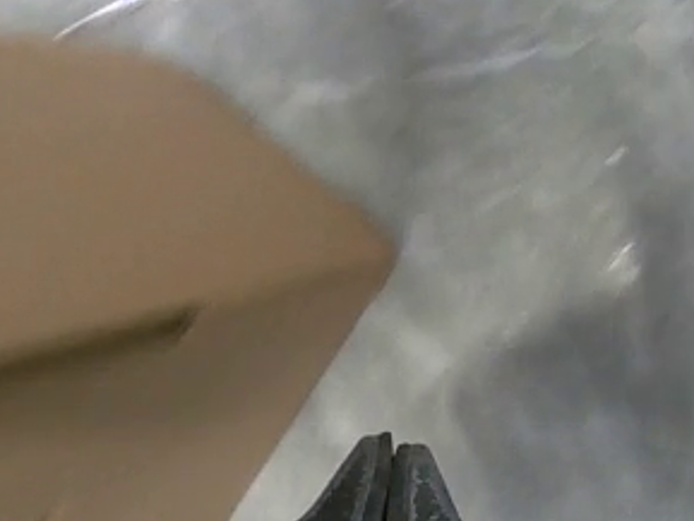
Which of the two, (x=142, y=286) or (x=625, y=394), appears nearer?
(x=142, y=286)

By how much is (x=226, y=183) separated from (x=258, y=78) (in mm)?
34

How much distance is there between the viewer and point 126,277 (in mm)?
119

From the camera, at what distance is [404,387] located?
0.582ft

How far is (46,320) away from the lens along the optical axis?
0.10m

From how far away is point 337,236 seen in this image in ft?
0.54

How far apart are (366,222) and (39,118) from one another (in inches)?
2.35

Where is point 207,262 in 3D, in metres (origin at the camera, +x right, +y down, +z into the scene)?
(-0.019, 0.001, 0.133)

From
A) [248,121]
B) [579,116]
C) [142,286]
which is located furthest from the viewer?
[248,121]

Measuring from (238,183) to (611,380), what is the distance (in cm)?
7.2

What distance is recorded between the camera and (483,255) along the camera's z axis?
16.7 centimetres

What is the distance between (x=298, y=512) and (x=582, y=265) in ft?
0.26

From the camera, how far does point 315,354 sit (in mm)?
173

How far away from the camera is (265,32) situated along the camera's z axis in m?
0.18

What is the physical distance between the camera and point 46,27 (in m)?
0.21

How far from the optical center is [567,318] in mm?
161

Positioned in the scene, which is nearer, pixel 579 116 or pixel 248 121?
pixel 579 116

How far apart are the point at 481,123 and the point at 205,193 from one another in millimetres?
49

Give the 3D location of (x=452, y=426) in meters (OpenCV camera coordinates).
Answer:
(0.020, 0.031, 0.174)

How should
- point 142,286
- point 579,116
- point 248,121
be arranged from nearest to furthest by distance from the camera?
1. point 142,286
2. point 579,116
3. point 248,121

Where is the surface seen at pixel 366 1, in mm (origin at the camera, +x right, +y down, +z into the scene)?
(4, -46, 173)

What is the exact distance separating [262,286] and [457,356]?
0.05 metres

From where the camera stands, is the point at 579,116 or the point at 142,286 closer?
the point at 142,286
